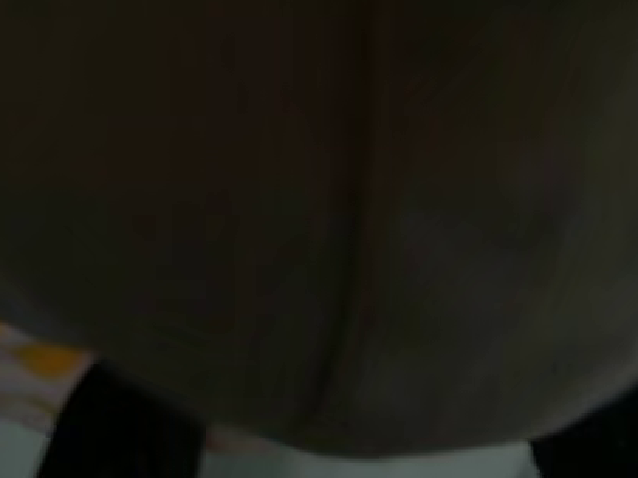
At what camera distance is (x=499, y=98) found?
0.076 meters

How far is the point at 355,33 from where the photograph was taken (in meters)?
0.075

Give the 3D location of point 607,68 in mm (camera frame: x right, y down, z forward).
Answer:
(36, -21, 78)

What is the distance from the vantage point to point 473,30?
75mm

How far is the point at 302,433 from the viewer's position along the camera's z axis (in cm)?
7.3

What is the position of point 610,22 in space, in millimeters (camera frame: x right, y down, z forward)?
(37, -27, 77)

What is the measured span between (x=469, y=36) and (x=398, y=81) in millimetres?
10

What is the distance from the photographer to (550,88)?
0.077 meters

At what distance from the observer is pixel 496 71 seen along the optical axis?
2.98 inches

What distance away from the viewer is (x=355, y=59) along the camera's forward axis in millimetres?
76

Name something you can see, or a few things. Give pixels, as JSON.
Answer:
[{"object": "pillow", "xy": [321, 129]}]

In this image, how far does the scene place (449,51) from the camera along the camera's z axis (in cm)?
7.5
